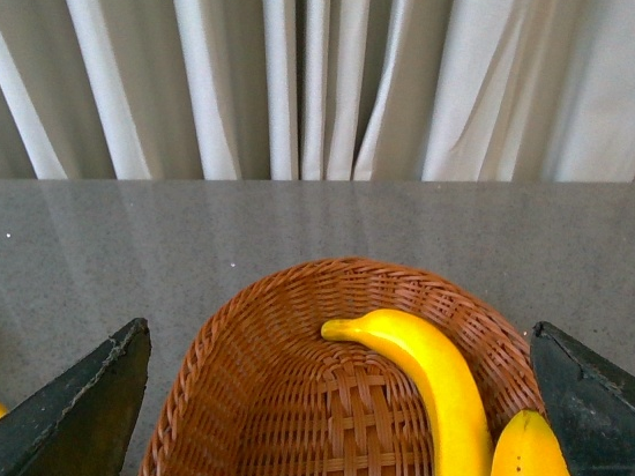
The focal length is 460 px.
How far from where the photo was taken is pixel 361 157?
0.65 meters

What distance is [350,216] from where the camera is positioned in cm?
60.0

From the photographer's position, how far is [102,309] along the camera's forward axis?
45.2cm

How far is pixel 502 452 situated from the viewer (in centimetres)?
25.8

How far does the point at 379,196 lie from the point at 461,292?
296mm

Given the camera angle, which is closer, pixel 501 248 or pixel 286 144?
pixel 501 248

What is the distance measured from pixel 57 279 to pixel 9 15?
354 millimetres

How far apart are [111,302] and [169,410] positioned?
0.712 ft

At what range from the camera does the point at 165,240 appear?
554mm

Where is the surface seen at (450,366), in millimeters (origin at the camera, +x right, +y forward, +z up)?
(92, 322, -89)

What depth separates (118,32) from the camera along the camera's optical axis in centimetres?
56.8

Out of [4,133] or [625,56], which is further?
[4,133]

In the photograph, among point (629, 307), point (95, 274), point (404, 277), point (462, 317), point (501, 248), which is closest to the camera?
point (462, 317)

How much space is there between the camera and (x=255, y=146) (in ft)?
2.27

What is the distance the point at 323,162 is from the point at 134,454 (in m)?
0.46

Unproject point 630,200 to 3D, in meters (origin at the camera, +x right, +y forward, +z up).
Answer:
(0.422, 0.627, 0.051)

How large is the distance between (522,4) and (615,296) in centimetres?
32.7

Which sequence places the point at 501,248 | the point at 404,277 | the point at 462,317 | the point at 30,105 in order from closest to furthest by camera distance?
the point at 462,317, the point at 404,277, the point at 501,248, the point at 30,105

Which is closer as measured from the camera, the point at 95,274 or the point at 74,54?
the point at 95,274

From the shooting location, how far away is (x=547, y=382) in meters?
0.10

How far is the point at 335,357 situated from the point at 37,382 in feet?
0.82

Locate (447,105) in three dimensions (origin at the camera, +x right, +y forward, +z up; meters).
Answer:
(0.166, 0.591, 0.170)

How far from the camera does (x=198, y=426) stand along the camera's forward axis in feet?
0.96
